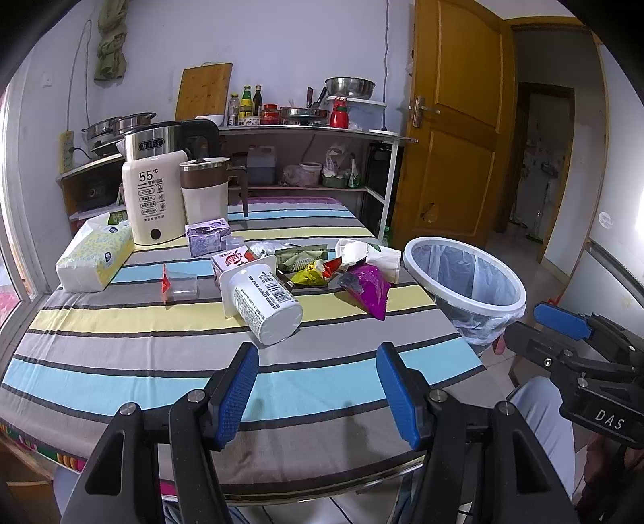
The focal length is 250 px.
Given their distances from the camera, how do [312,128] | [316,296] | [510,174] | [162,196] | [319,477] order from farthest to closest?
[510,174]
[312,128]
[162,196]
[316,296]
[319,477]

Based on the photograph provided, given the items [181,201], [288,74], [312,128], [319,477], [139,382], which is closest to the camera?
[319,477]

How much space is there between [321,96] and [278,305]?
1424mm

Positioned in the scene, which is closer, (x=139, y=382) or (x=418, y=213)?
(x=139, y=382)

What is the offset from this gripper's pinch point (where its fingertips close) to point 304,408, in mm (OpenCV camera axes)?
(-11, 61, 39)

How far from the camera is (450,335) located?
0.247 metres

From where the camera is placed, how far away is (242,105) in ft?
3.480

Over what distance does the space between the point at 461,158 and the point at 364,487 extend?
1.541 m

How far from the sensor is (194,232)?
13.41 inches

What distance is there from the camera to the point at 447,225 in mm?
1373

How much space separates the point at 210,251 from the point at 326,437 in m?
0.313

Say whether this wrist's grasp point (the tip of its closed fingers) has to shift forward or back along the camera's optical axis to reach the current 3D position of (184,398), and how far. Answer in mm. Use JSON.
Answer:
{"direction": "back", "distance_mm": 60}

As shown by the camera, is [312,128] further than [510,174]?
No

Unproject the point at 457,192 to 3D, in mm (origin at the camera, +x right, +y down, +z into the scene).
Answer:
(834, -537, 1257)

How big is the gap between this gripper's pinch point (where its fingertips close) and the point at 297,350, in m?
0.095

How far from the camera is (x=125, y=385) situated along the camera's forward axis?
155 millimetres

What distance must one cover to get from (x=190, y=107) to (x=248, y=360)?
1520mm

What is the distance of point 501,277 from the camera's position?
1.312 feet

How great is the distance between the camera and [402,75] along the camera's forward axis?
43.35 inches

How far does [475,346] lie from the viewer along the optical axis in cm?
30.1

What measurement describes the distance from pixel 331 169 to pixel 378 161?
28.7 cm

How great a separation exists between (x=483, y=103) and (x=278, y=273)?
1.587 m

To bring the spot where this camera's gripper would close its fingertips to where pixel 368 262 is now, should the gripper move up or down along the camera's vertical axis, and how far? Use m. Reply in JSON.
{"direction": "up", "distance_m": 0.059}

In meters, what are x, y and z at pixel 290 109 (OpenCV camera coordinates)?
(-0.127, -0.757, 0.890)

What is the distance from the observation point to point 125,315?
0.227 metres

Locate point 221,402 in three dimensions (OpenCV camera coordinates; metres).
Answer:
(-0.033, 0.041, 0.073)

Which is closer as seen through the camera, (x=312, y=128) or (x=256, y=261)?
(x=256, y=261)
